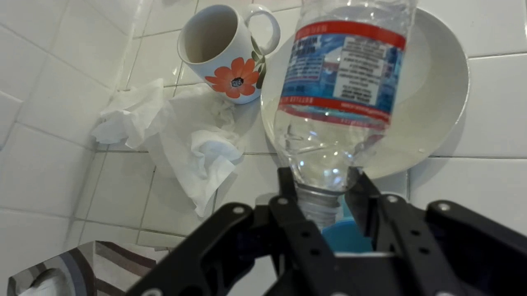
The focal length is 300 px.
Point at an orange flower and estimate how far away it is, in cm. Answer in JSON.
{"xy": [235, 79], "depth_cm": 35.4}
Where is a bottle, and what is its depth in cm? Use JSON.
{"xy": [335, 106], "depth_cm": 13.6}
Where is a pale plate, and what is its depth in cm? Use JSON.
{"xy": [432, 93], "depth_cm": 30.2}
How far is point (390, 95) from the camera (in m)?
0.141
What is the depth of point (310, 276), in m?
0.076
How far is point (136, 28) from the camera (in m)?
0.573
